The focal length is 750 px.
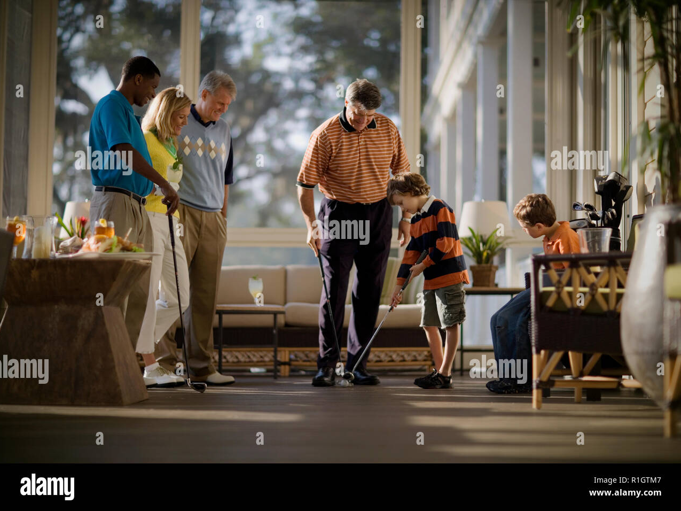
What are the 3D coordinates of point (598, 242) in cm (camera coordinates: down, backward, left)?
(-6, -330, -114)

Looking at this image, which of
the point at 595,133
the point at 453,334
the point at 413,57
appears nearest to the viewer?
the point at 453,334

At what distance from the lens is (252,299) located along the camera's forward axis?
17.9 feet

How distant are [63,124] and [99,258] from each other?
4.03 m

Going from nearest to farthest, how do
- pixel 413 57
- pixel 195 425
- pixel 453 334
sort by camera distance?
pixel 195 425, pixel 453 334, pixel 413 57

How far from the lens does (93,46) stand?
20.6 feet

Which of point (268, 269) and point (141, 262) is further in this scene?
point (268, 269)

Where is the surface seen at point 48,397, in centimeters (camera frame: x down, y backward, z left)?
(49, -260, 101)

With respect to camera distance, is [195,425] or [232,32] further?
[232,32]

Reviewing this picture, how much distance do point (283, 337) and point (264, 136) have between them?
220 cm

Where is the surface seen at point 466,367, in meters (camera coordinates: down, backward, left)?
(0.80, -5.36, -0.90)

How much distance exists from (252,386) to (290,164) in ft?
10.3

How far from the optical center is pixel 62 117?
623 centimetres

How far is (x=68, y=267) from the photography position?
2.61 meters

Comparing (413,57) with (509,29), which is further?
(413,57)

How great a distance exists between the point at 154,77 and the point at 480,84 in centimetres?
375

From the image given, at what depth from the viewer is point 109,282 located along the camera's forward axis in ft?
8.61

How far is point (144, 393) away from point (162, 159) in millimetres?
1110

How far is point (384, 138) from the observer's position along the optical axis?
12.1ft

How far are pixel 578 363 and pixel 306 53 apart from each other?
4.29 metres

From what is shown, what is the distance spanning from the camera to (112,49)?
631 centimetres

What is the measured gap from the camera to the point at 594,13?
203 centimetres

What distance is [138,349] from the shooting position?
3.26 metres
